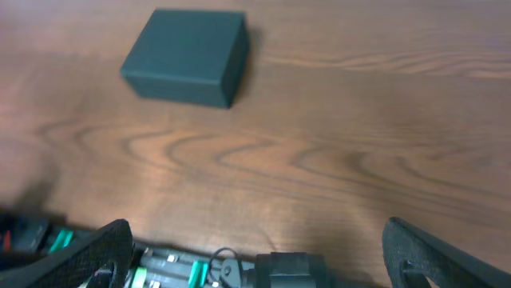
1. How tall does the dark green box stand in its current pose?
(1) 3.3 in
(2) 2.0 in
1
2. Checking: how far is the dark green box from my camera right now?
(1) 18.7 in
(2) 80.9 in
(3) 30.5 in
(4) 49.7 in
1
